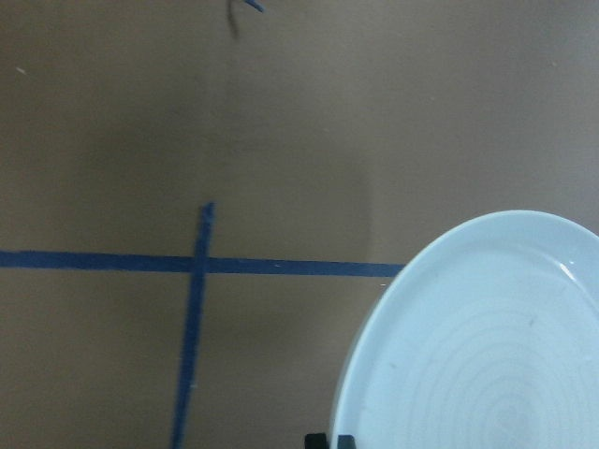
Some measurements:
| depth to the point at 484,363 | 0.19 m |
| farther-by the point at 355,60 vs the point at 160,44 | 0.04 m |
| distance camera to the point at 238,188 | 0.27 m |
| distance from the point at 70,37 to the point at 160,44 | 0.05 m |
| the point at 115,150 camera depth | 0.25 m |
